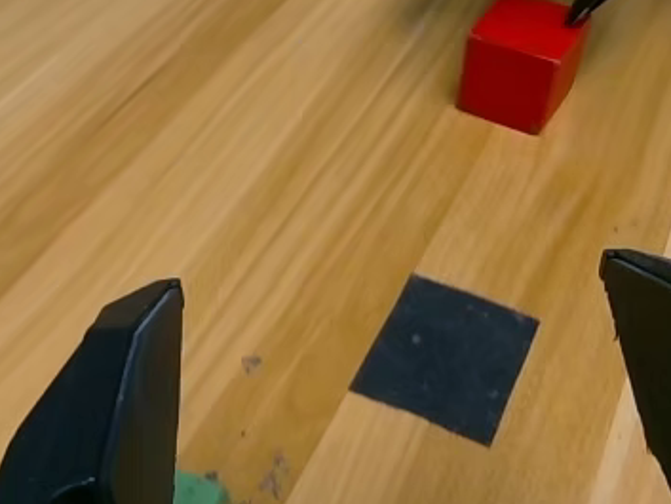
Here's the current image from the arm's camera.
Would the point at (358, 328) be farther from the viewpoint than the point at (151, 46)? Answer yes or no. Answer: no
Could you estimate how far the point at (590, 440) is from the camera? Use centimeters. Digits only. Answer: 24.2
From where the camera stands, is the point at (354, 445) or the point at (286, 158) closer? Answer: point at (354, 445)
